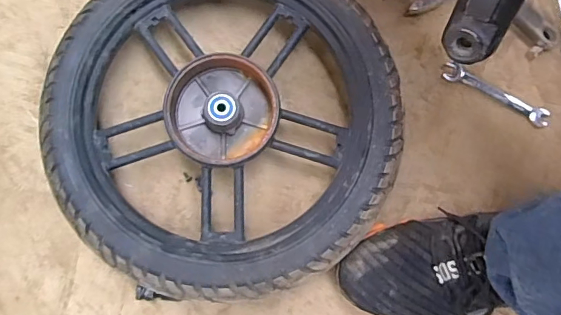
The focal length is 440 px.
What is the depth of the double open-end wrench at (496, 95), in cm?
53.4
